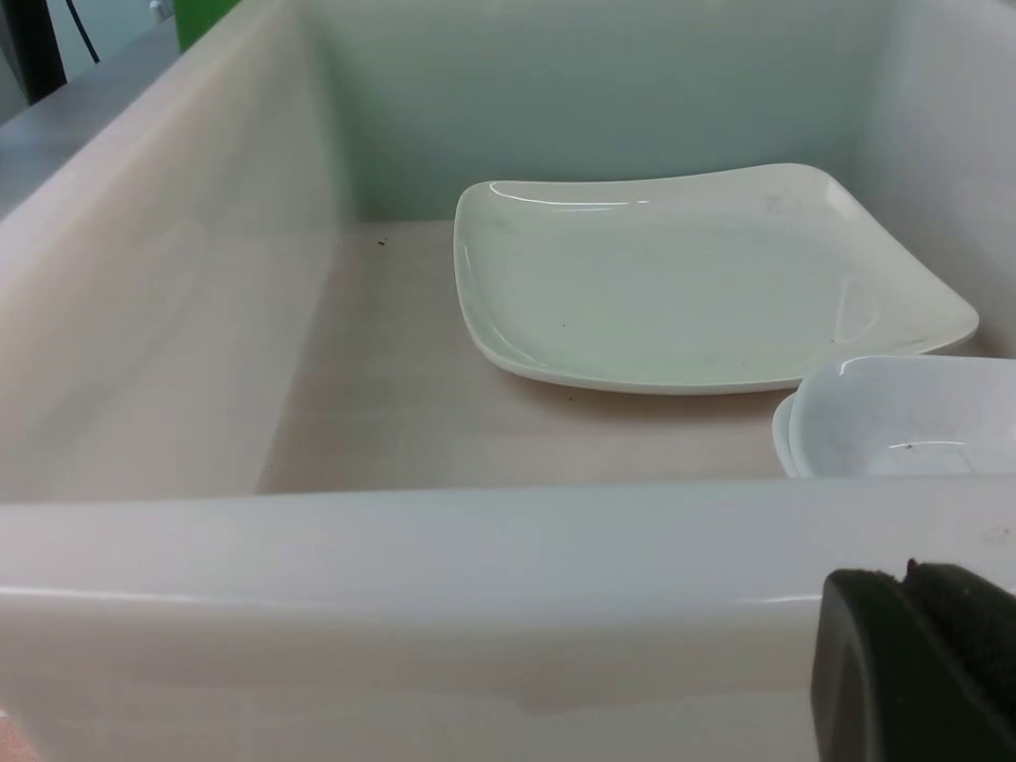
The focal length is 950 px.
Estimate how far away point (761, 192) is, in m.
0.578
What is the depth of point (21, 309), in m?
0.230
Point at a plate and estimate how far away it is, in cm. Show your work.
Location: (693, 284)
Edge pixels: (459, 296), (925, 268)
Size in the image = √((925 - 459)² + (296 - 268)²) = 467 px
Physical size ≈ 23.3 cm
Distance = focal length · physical size / size in the image = 950 · 23.3 / 467 = 47.4 cm
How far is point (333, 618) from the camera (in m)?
0.133
